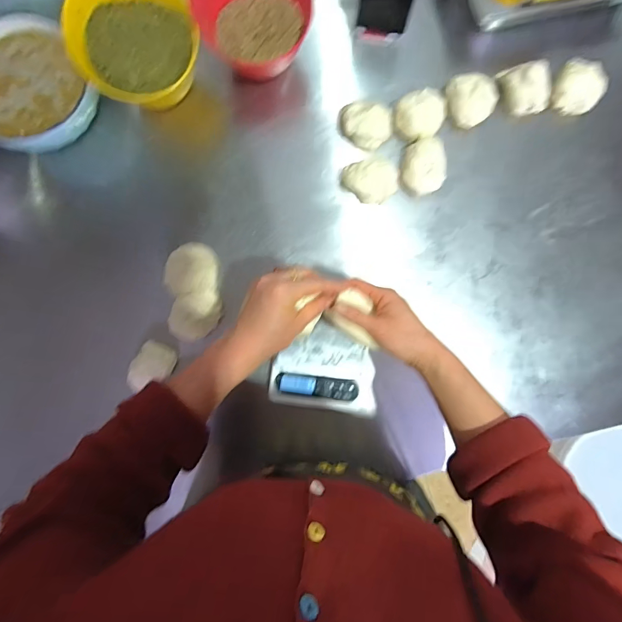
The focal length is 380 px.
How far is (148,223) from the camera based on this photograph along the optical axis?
747mm

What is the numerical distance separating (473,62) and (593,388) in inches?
22.36

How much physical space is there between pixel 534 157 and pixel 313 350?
46.3 cm

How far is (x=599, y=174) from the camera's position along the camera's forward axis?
56.6 centimetres

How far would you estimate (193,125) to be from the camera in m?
0.673

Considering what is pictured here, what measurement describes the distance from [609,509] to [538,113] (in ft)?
2.995

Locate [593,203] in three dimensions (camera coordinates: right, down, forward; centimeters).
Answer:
(43.0, -16.5, 56.3)

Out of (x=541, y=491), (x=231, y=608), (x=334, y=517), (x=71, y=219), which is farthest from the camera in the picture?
(x=71, y=219)

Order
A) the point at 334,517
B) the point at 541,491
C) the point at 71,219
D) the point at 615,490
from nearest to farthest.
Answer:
the point at 334,517, the point at 541,491, the point at 71,219, the point at 615,490

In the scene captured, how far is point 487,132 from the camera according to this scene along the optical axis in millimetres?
579

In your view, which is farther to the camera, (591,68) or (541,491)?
(591,68)

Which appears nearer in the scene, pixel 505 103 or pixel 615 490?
pixel 505 103

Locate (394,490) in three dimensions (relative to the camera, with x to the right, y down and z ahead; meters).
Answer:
(0.104, 0.221, 0.482)

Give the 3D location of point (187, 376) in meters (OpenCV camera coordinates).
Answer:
(-0.117, 0.062, 0.367)

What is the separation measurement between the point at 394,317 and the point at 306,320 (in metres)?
0.096

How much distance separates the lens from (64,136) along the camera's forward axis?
0.497 meters

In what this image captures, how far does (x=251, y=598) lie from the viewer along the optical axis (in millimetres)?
209

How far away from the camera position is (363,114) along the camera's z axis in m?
0.533

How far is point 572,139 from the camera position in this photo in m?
0.575

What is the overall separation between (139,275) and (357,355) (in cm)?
50.7

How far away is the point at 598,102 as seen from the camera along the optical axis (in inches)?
21.76

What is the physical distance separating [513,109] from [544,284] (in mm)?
272

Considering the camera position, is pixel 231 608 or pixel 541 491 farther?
pixel 541 491
